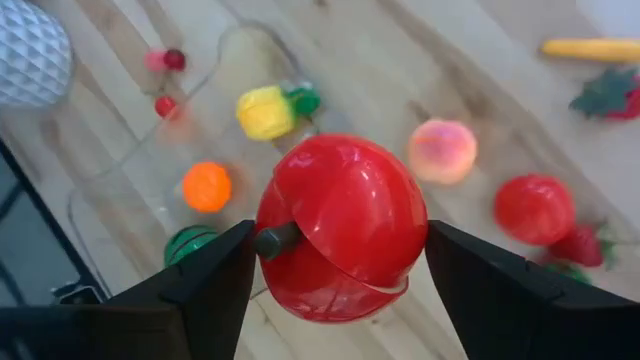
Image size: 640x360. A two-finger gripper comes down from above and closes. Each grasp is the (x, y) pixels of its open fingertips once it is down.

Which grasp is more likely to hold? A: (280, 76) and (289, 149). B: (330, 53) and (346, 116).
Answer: A

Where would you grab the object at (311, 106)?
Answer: [[278, 78], [292, 146]]

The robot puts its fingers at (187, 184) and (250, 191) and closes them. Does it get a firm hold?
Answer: Yes

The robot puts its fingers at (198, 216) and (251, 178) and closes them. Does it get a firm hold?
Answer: No

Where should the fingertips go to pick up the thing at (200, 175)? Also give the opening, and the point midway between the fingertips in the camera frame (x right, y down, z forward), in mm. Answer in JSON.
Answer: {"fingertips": [[182, 173], [250, 165]], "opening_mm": 85, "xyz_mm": [-110, -10, 351]}

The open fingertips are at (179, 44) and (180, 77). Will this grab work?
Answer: Yes

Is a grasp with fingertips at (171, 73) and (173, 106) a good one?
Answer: No

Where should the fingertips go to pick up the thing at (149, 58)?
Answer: [[168, 43], [170, 80]]

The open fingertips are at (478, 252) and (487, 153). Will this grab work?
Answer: No

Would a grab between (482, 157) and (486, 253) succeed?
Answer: No

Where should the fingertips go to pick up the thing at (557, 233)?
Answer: [[498, 242], [553, 164]]

